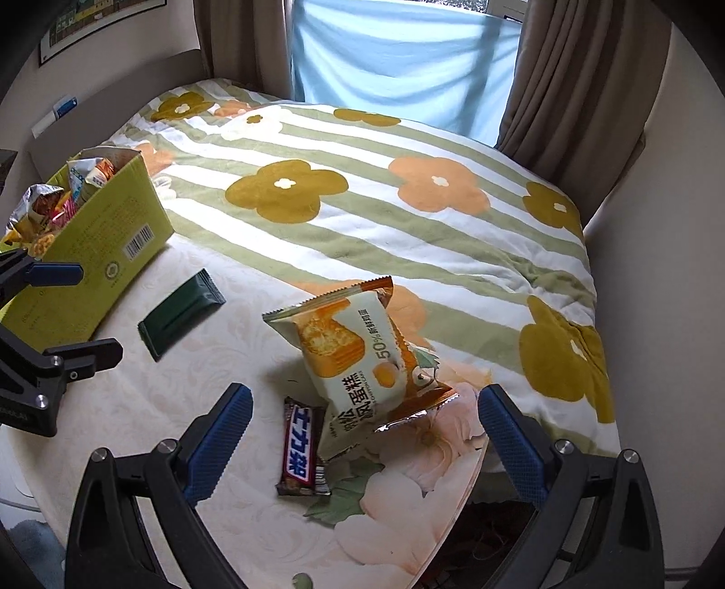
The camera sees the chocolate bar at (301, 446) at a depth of 172 millimetres.
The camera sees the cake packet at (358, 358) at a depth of 173 millimetres.
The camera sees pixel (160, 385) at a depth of 195 millimetres.
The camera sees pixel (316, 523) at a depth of 156 millimetres.
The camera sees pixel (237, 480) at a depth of 166 millimetres.
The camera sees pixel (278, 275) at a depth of 468 millimetres.
